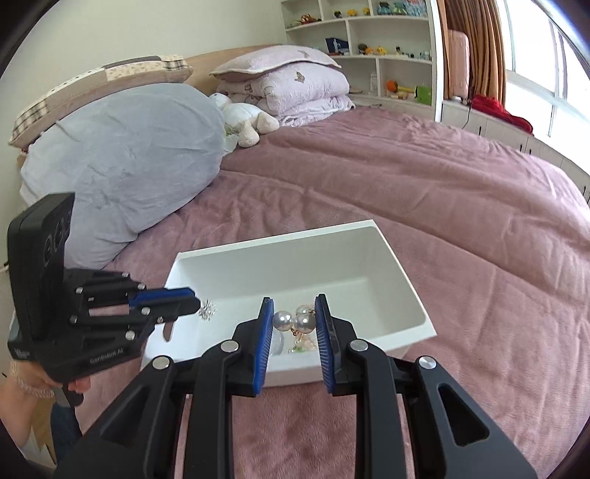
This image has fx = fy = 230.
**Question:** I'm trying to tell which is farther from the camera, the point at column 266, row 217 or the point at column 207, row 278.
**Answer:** The point at column 266, row 217.

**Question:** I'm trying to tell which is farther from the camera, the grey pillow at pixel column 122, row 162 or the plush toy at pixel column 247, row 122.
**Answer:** The plush toy.

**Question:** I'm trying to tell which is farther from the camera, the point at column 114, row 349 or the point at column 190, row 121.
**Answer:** The point at column 190, row 121.

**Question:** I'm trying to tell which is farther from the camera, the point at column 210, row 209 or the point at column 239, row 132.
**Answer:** The point at column 239, row 132.

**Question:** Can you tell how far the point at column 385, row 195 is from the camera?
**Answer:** 45.0 centimeters.

